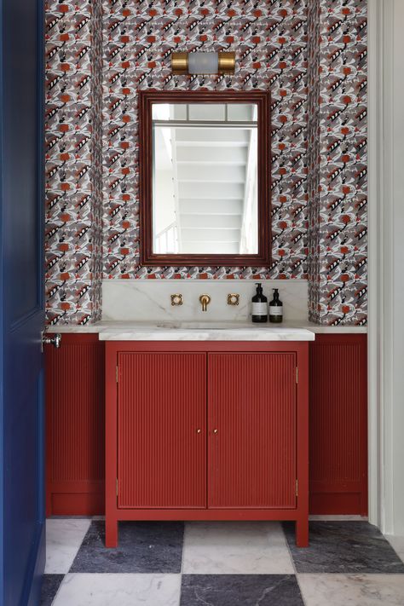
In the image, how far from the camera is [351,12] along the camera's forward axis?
294cm

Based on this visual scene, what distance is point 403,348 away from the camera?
109 inches

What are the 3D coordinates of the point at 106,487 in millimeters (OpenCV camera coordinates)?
(-426, 822, 2629)

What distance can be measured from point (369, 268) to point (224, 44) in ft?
4.80

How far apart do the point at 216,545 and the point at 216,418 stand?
0.56m

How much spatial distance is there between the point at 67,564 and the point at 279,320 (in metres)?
1.56

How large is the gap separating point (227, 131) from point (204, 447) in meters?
1.68

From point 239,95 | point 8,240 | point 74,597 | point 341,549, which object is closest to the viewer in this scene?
point 8,240

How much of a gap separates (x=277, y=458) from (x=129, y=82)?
6.96 ft

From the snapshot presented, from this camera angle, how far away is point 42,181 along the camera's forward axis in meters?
2.25

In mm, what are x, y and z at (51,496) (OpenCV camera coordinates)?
(-752, 967, 2957)

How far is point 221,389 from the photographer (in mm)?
2637

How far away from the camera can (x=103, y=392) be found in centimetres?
294

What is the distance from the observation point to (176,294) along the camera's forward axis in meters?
3.26

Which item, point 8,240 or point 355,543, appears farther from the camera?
point 355,543

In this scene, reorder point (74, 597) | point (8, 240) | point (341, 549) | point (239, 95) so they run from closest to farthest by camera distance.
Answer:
point (8, 240), point (74, 597), point (341, 549), point (239, 95)

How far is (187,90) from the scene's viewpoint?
3225mm

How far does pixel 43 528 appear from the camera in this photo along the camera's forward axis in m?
2.31

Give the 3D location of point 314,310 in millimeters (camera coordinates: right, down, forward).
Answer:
(592, 41, 3125)

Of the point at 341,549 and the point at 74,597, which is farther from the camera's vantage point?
the point at 341,549

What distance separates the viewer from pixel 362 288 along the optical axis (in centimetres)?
297

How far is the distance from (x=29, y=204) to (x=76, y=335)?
3.49 ft

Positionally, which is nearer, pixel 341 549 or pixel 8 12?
pixel 8 12
